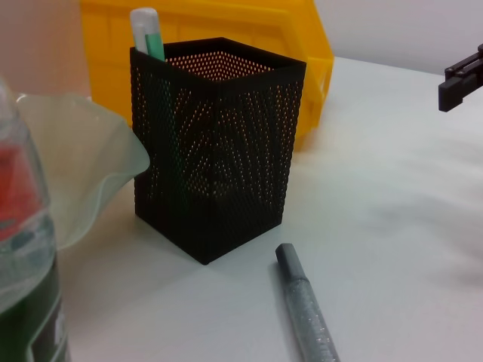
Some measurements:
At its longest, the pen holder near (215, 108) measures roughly 0.137 m.
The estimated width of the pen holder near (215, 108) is 0.086 m.
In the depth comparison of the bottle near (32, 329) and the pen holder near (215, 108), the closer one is the bottle.
